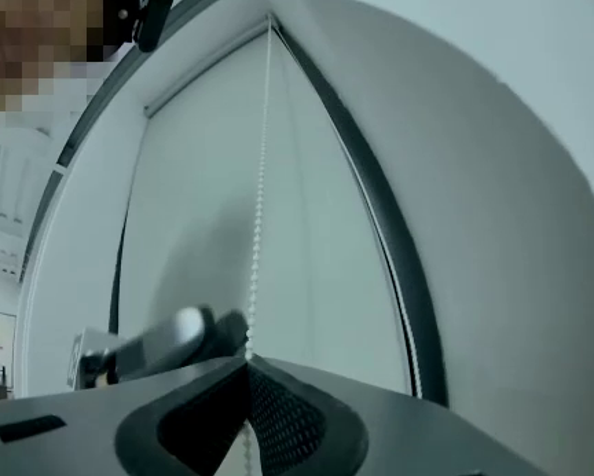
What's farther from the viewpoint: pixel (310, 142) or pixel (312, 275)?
Pixel (310, 142).
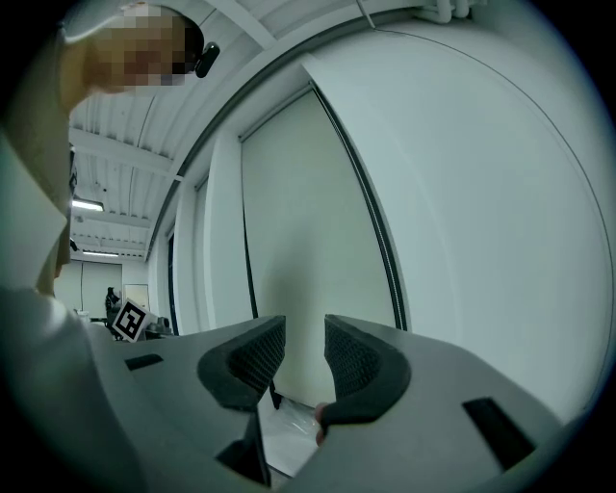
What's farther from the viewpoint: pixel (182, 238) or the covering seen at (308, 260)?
Pixel (182, 238).
